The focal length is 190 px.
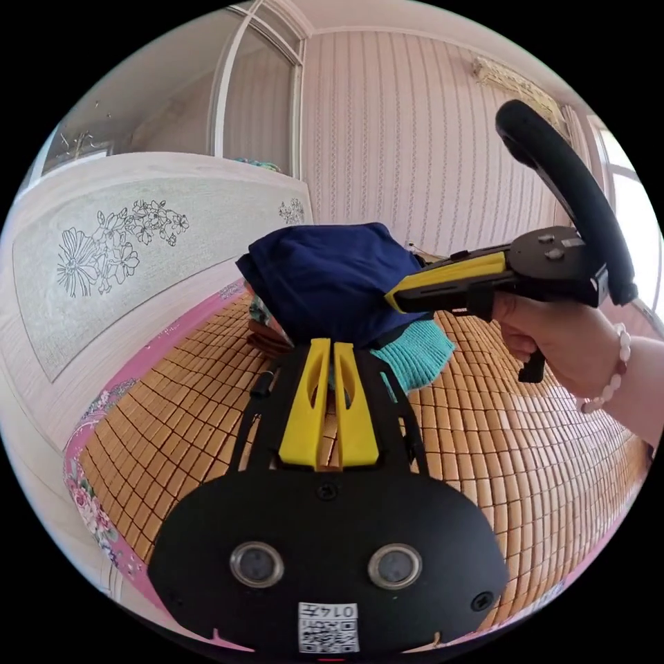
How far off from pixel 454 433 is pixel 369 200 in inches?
71.14

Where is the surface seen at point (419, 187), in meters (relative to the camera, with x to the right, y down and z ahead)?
(0.718, -1.289, 1.255)

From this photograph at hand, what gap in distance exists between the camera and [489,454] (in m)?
0.219

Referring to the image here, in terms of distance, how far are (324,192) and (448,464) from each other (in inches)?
78.59

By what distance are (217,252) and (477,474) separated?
3.485 feet

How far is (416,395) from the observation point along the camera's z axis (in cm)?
33.2

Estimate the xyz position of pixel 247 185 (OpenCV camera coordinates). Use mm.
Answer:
(-453, -803, 763)

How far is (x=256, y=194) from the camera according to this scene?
33.36 inches

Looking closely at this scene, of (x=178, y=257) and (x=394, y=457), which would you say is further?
(x=178, y=257)

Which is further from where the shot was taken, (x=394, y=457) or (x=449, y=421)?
(x=449, y=421)

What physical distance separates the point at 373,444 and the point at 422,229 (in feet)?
6.245

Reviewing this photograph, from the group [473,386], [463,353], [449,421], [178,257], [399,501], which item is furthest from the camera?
[178,257]

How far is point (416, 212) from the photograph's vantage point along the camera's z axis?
4.592ft

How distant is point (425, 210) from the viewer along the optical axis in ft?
4.488

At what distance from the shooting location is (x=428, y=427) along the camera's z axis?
27.5 cm

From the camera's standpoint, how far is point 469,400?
12.41 inches

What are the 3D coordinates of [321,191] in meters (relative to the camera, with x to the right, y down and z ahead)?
(-0.118, -1.351, 1.484)

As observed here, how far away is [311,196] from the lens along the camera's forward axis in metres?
1.516

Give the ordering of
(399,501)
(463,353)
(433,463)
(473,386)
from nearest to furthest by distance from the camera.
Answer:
1. (399,501)
2. (433,463)
3. (473,386)
4. (463,353)

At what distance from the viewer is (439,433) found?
0.265 m

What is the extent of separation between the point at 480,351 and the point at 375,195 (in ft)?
5.270

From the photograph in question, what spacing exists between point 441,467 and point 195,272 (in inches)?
36.41

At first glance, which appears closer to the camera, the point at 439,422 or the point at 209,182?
the point at 439,422
